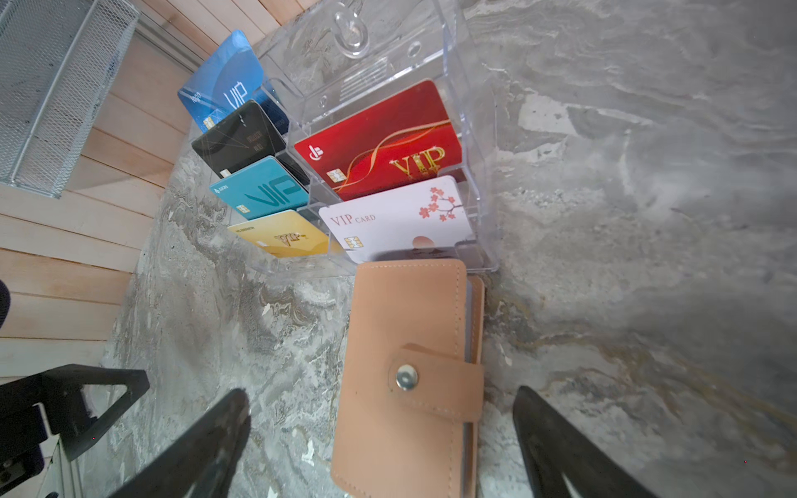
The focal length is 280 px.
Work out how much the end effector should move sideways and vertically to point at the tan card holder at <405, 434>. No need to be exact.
The move is 0.01 m right and 0.03 m down.
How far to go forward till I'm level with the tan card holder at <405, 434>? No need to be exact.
About 0.01 m.
